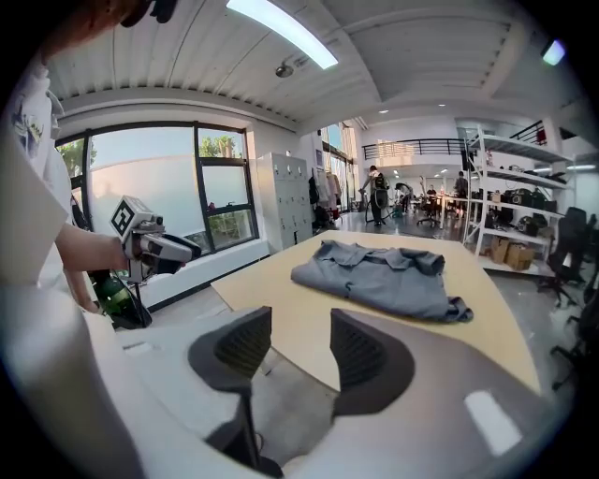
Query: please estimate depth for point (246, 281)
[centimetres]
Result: Around 53.9 cm
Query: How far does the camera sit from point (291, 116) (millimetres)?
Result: Around 2451 mm
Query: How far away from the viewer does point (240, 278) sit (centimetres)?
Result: Around 55.9 cm
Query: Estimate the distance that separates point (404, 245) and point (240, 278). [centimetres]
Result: Around 87.9 cm
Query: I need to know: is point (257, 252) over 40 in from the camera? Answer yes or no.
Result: Yes
